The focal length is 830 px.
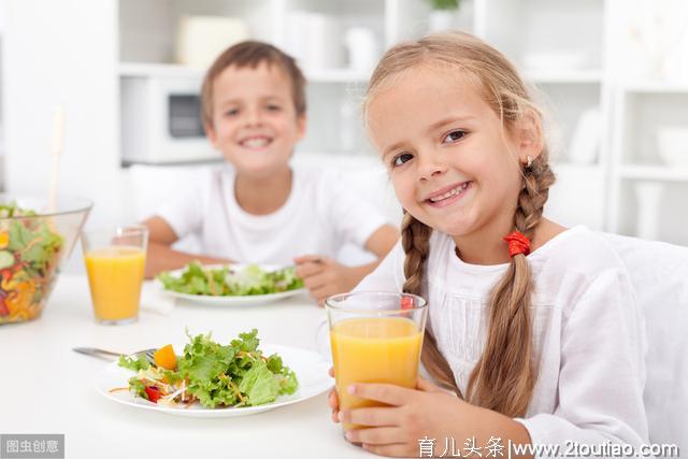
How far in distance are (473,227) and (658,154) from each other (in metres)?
2.47

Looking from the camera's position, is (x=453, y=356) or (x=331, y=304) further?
(x=453, y=356)

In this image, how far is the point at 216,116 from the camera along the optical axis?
2.19m

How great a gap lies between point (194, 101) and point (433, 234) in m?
2.43

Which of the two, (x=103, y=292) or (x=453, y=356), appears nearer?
(x=453, y=356)

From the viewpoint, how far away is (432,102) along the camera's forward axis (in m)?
1.04

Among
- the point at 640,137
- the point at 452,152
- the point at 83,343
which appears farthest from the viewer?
the point at 640,137

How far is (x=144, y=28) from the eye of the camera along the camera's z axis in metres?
3.67

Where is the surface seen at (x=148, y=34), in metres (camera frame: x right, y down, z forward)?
(-0.87, -0.87, 3.70)

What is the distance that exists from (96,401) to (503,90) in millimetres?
646

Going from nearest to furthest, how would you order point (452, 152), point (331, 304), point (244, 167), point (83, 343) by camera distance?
point (331, 304)
point (452, 152)
point (83, 343)
point (244, 167)

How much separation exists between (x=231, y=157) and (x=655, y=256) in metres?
1.29

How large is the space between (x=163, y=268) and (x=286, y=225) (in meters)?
0.44

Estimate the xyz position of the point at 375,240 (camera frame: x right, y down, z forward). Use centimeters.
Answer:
(8, 3, 201)

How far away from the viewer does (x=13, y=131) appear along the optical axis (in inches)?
117

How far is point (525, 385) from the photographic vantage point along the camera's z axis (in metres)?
1.00

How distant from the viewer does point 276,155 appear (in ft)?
7.05

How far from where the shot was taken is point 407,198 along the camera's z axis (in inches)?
42.6

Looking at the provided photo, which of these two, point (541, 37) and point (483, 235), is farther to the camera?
point (541, 37)

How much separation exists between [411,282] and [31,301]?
66cm

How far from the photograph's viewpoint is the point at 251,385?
3.14ft

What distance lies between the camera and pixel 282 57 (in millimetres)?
2215

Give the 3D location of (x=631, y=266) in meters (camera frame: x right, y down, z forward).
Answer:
(0.38, 0.05, 1.09)
